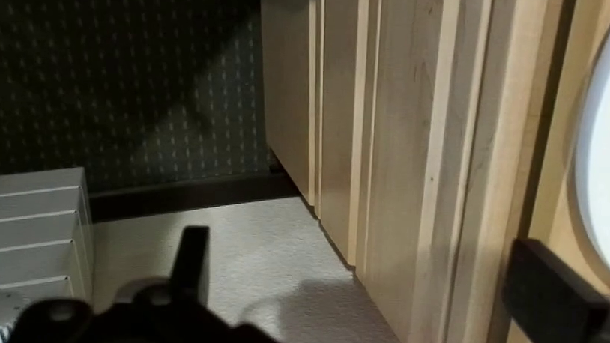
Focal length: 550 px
> i need the depth for the point at column 180, row 158
1020 mm
> Checking: how far is the point at column 514, row 293 from my camera right now?
162 mm
> How far does the point at column 588, row 83 lie from the point of view of this shot?
284 mm
> Estimate the distance that separates the point at column 243, row 10 and the point at column 40, row 150.
432 mm
> am i right that the point at column 361, row 91 is further from camera than the point at column 243, row 10
Yes or no?
no
> The point at column 40, row 150 is how far from the camera?
943 mm
> camera to the point at column 267, row 313 distance pls
720 mm
> What distance separates the point at column 514, row 293 from the point at column 588, row 83?
165 mm
